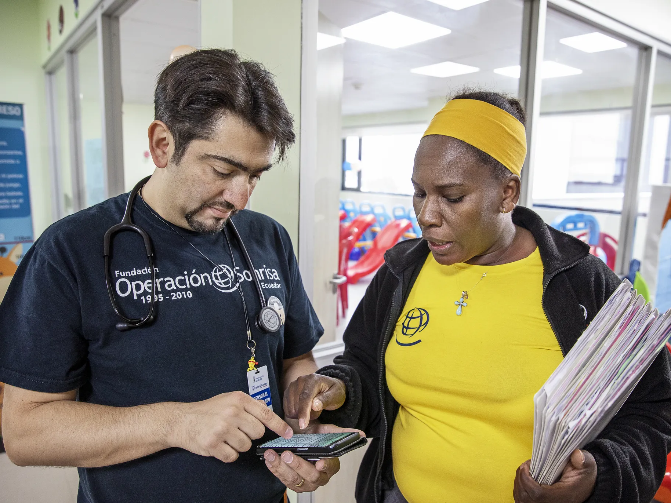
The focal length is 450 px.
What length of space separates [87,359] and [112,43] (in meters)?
2.07

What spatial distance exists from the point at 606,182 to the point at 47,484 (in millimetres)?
4270

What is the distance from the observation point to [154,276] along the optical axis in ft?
3.21

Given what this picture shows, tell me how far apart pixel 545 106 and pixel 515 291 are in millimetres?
2571

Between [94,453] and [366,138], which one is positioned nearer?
[94,453]

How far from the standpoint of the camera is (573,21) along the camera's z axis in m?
2.72

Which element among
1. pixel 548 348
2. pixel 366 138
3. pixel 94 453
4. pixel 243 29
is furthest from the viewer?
pixel 366 138

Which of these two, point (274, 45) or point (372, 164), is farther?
point (372, 164)

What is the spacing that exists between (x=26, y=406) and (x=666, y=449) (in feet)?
4.34

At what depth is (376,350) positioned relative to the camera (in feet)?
4.30

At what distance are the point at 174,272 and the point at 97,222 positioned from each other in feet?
0.64

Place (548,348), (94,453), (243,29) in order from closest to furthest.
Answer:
1. (94,453)
2. (548,348)
3. (243,29)

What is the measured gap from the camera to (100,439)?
868 mm

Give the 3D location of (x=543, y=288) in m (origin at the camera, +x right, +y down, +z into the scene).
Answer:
(0.50, 0.09, 1.08)

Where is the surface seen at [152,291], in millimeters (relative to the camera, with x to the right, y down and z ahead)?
(-387, 86, 960)

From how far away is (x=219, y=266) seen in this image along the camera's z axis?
1104 millimetres

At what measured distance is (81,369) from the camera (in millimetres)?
925

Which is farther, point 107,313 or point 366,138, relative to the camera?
point 366,138

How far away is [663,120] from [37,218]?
5.07m

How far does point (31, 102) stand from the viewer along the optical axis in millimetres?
3261

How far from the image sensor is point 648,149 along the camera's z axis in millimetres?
3506

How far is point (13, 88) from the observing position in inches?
120

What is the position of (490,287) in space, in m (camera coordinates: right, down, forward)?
(0.39, 0.09, 1.13)
